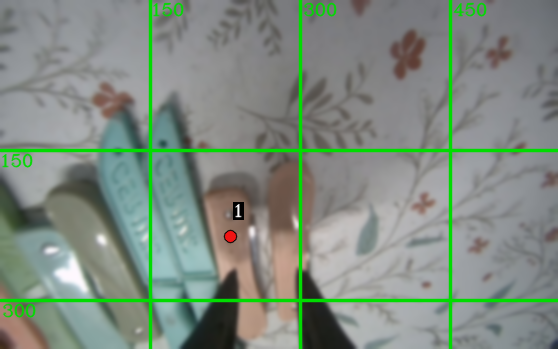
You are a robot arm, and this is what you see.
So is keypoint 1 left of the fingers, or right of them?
left

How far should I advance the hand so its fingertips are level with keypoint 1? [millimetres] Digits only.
12

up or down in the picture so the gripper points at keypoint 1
up

